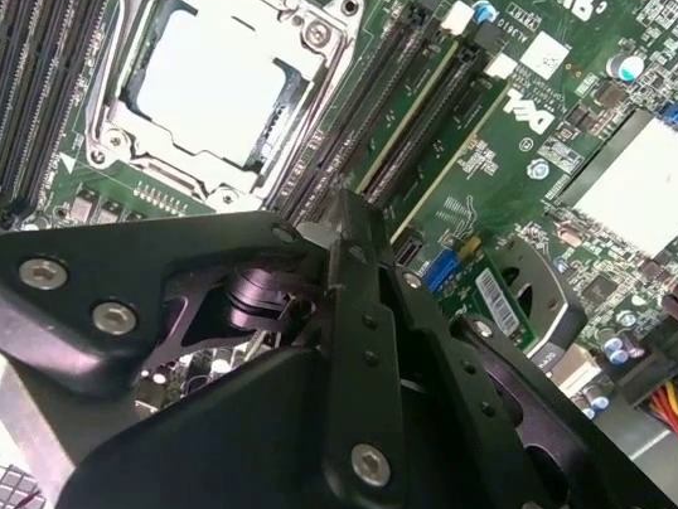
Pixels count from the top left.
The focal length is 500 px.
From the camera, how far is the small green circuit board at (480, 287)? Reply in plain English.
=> It's 7.0 in away.
